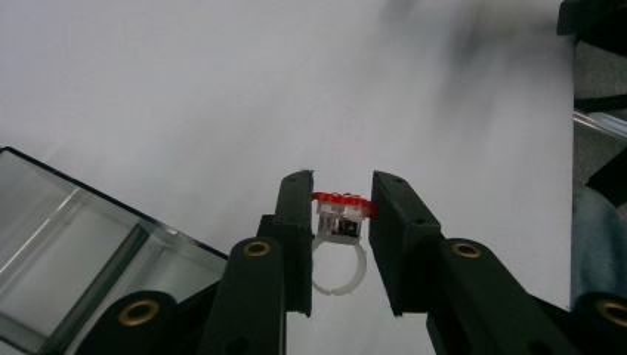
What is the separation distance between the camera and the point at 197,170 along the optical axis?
19.5 centimetres

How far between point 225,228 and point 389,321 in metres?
0.103

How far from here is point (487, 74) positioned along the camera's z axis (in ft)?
0.866

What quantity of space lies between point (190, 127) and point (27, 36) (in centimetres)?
14.0

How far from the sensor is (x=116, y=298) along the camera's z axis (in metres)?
0.156

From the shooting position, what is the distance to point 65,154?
0.622 ft

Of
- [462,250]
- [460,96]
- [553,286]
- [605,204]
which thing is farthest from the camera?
[605,204]

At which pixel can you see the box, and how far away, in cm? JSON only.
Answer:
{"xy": [80, 250], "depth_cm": 16.6}

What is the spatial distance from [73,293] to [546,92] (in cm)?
35.2

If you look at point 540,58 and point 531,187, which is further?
point 540,58

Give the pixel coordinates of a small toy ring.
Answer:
(339, 237)

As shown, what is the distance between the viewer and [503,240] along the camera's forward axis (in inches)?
7.81

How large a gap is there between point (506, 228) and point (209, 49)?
0.791 feet

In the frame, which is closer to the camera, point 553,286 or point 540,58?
point 553,286

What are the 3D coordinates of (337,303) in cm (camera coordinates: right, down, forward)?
(1.3, 6.7, 17.0)

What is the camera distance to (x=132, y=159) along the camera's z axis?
0.193 m

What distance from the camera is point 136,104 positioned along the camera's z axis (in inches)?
8.30

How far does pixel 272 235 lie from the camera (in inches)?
2.96

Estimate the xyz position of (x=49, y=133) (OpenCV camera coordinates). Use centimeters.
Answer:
(-16.1, -2.7, 19.4)
